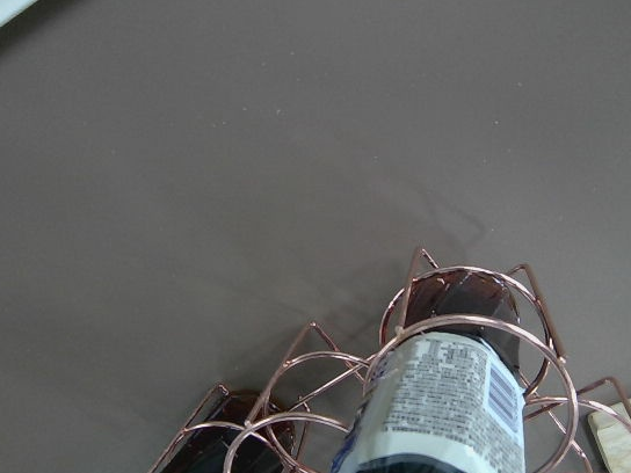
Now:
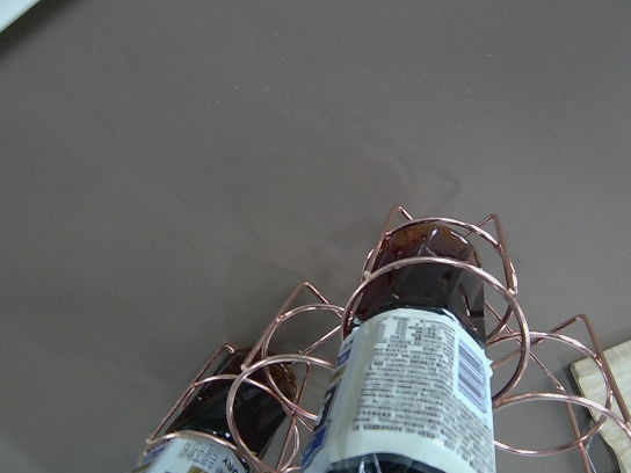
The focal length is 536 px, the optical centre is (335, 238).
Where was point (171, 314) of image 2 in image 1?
[161, 353]
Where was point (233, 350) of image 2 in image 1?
[227, 392]
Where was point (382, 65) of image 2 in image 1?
[408, 94]
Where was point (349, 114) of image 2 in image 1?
[369, 145]
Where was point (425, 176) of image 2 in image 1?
[447, 214]
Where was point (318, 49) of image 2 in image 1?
[339, 74]
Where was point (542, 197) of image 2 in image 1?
[570, 240]
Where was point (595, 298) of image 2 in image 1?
[618, 347]
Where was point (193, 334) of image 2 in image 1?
[184, 374]
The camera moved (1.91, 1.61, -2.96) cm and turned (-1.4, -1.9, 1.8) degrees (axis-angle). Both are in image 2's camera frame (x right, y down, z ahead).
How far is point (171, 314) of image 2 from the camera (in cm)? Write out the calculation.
In image 1: (161, 353)
Lens distortion: small
With the camera's turn undone = (161, 353) rotated by (1.4, 1.9, -1.8) degrees = (185, 343)
Parallax in y = 343 − 314 = 29 px
Pixels from centre = 343 − 238 = 105 px
Depth = (focal length × move down − pixels from centre × move ahead) ÷ parallax = (536 × 1.61 − 105 × (-2.96)) ÷ 29 = (862.96 − (-310.8)) ÷ 29 = 1173.76 ÷ 29 = 40.5 cm
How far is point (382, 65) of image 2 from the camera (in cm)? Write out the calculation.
In image 1: (408, 94)
Lens distortion: small
With the camera's turn undone = (408, 94) rotated by (1.4, 1.9, -1.8) degrees = (422, 77)
Parallax in x = 422 − 382 = 40 px
Pixels from centre = 422 − 335 = 87 px
Depth = (focal length × move right − pixels from centre × move ahead) ÷ parallax = (536 × 1.91 − 87 × (-2.96)) ÷ 40 = (1023.76 − (-257.52)) ÷ 40 = 1281.28 ÷ 40 = 32.0 cm
